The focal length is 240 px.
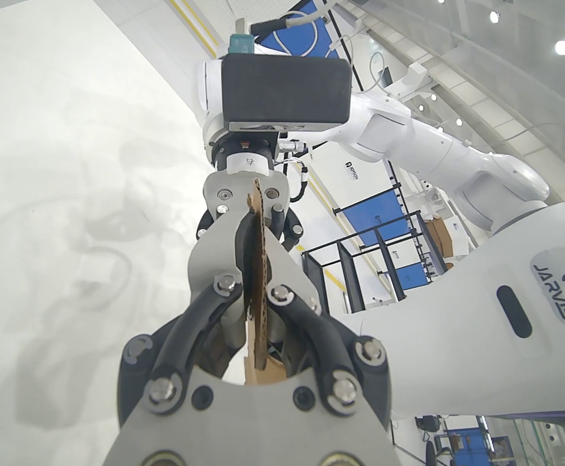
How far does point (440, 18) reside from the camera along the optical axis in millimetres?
4318

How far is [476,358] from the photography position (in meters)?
0.34

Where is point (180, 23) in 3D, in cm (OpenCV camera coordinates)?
(-94.1, -196.6, 201.9)

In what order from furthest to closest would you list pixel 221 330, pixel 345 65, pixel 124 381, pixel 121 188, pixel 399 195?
pixel 399 195 → pixel 121 188 → pixel 345 65 → pixel 221 330 → pixel 124 381

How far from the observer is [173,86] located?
1581mm

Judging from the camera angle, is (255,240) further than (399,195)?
No

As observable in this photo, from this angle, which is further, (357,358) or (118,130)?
(118,130)

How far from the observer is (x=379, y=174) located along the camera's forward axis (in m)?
3.56

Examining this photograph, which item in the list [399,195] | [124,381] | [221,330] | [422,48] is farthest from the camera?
[422,48]

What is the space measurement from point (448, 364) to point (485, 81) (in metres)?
5.72

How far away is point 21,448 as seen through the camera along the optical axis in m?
0.14

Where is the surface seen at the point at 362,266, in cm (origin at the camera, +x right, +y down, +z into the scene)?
(124.5, 52.9, 387.5)

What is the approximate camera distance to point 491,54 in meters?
3.77

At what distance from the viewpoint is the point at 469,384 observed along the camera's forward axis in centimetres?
35.1

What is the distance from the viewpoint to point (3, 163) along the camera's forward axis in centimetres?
19.3

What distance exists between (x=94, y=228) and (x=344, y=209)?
12.502ft

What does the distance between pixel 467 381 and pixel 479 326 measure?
84 mm

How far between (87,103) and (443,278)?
642 millimetres

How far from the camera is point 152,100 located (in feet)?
1.42

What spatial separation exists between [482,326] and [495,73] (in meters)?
5.50

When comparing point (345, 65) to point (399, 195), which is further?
point (399, 195)

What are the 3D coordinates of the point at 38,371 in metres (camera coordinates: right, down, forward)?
(-0.212, 0.122, 0.173)

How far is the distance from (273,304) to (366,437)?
0.04 m
